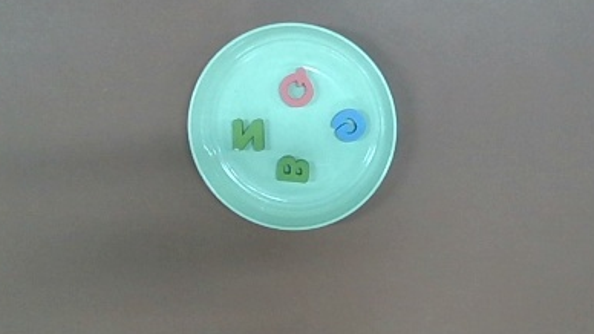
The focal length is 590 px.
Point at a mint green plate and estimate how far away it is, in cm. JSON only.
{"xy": [291, 112], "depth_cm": 58.0}
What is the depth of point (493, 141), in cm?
58.5
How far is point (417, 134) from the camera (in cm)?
58.5
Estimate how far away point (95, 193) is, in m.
0.603
